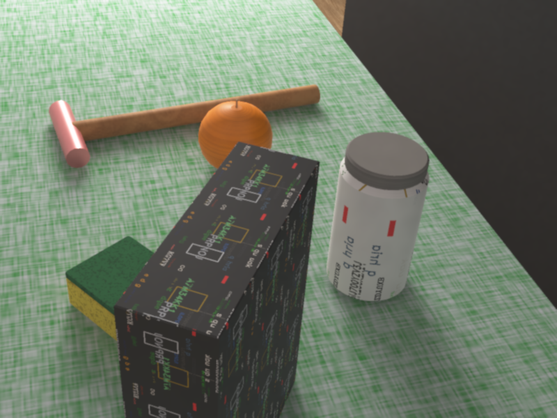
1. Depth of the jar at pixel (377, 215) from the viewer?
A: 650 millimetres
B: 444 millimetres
A
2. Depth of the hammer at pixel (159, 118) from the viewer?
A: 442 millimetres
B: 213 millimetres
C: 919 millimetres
C
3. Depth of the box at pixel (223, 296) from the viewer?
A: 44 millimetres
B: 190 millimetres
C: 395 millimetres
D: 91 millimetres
C
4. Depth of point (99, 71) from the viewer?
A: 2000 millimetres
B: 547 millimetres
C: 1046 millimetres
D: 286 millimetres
C
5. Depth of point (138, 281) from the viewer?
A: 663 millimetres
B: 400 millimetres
B
